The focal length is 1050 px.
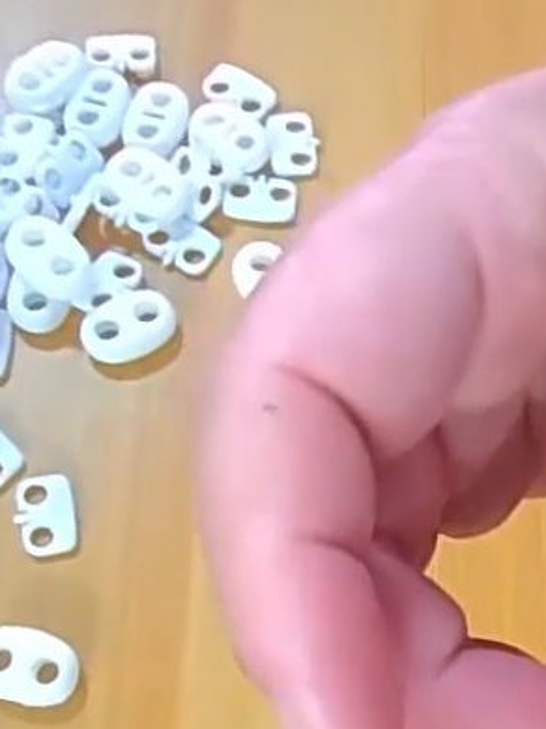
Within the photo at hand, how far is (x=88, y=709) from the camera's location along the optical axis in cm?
21.6

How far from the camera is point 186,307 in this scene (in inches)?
10.26

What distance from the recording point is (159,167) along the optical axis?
267 mm

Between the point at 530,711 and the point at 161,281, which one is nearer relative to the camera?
the point at 530,711

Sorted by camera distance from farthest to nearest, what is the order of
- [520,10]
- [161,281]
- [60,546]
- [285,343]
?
[520,10], [161,281], [60,546], [285,343]

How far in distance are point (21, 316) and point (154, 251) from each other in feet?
0.119

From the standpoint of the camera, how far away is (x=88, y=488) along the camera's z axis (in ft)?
0.783

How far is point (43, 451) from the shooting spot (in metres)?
0.243

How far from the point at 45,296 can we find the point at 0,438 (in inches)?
1.37

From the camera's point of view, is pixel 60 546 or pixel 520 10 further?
pixel 520 10

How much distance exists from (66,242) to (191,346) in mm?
38

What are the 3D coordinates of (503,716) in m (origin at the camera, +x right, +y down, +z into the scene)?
(0.024, 0.037, 0.106)

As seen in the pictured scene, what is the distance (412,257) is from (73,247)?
16.2 cm

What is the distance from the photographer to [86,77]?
0.281 metres

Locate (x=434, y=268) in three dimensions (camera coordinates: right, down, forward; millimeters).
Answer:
(16, -9, 103)

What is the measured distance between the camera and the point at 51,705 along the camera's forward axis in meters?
0.214

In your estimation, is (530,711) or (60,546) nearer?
(530,711)

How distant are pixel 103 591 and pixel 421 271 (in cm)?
14.7

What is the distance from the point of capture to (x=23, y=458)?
24.1 cm

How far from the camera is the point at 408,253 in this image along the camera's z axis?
0.103m

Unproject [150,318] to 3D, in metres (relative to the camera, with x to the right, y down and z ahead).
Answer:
(-0.029, -0.010, 0.253)

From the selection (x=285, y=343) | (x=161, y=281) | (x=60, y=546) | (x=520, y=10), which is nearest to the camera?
(x=285, y=343)
